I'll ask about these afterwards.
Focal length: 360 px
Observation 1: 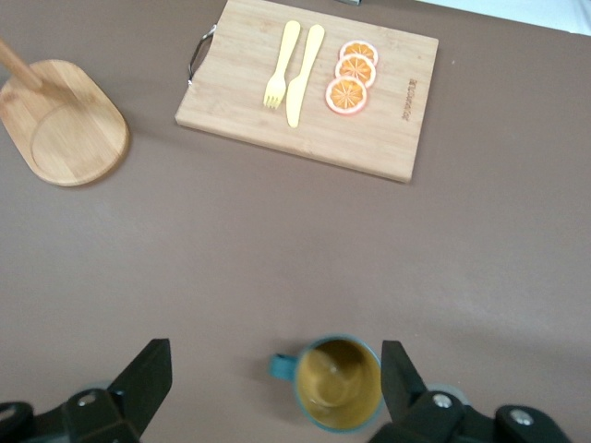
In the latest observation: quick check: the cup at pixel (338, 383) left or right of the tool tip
right
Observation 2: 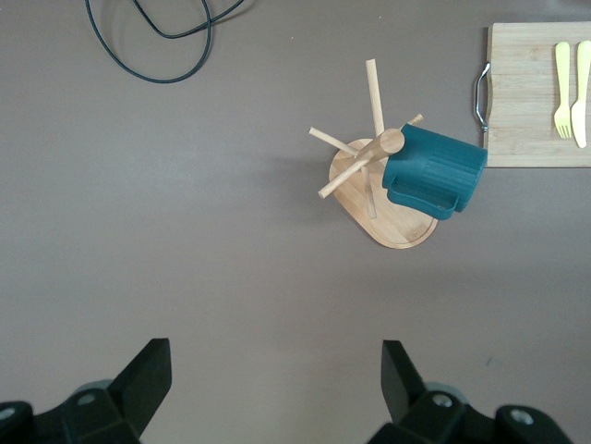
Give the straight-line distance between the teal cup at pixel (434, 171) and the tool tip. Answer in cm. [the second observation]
28.5
